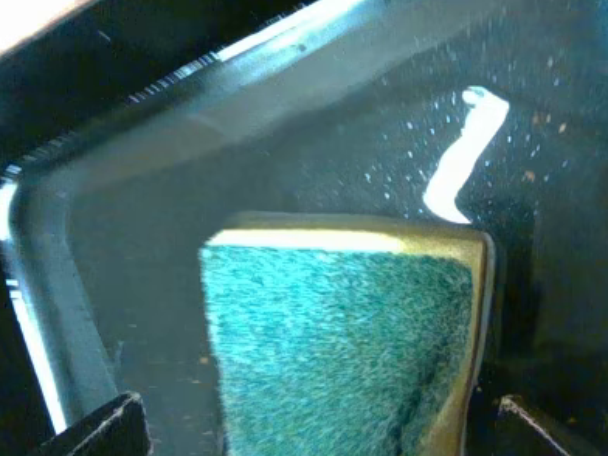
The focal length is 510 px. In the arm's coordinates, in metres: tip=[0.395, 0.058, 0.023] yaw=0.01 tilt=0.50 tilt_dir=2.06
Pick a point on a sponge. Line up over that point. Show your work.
Sponge: at (338, 348)
Spot straight below the gripper: (321, 417)
Gap right in the picture ≈ 0.003 m
Gap up in the picture ≈ 0.014 m
Picture right, in the arm's axes = (cos(yaw), sin(yaw)) = (cos(0.01), sin(0.01)) = (1.000, 0.010)
Picture up, in the arm's axes = (-sin(yaw), cos(yaw)) = (-0.010, 1.000)
Move = gap right × picture right + gap up × picture up = 0.003 × (1.000, 0.010) + 0.014 × (-0.010, 1.000) = (0.003, 0.014) m
New position = tip + move = (0.395, 0.058) + (0.003, 0.014) = (0.398, 0.072) m
Distance to move = √(0.003² + 0.014²) = 0.014 m
Lined up already (within 0.02 m)? 0.014 < 0.02, so yes
